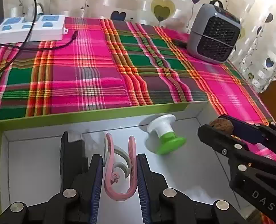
For this photo, is the spot at pixel <124, 1> or the spot at pixel <23, 46> closer to the camera?

The spot at pixel <23, 46>.

The plaid tablecloth at <90, 80> is how far from the camera? Give it in centimeters.

22.7 cm.

Does the spot at pixel <8, 22> or the spot at pixel <2, 166> sit farther from the camera?

The spot at pixel <8, 22>.

the depth at the spot at pixel <101, 199>? Give it in centimeters.

13.8 cm.

Is the spot at pixel <128, 2> further away from the camera than the spot at pixel <115, 195>?

Yes.

